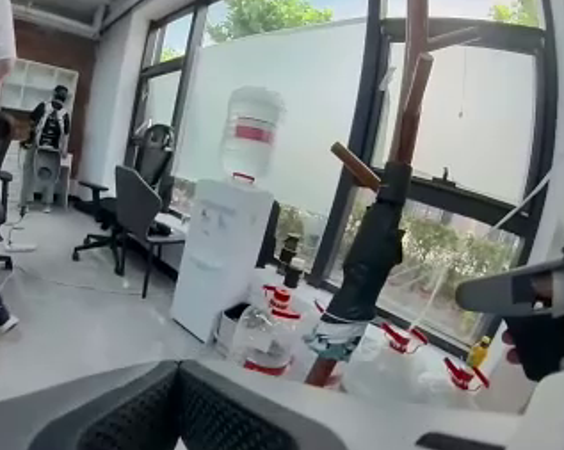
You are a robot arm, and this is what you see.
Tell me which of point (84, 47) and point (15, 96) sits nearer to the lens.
point (15, 96)
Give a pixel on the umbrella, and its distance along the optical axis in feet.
(374, 257), 1.1 ft
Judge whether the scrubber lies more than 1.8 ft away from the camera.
not in the image
